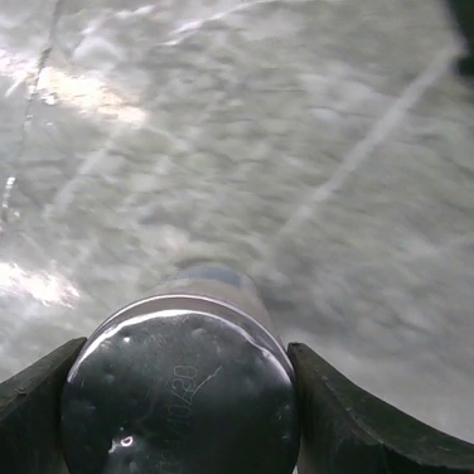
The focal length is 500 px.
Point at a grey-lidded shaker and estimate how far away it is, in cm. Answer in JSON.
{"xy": [182, 430], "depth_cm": 11.9}
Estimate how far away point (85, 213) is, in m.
0.267
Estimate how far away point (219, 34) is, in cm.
25.2
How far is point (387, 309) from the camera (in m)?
0.285
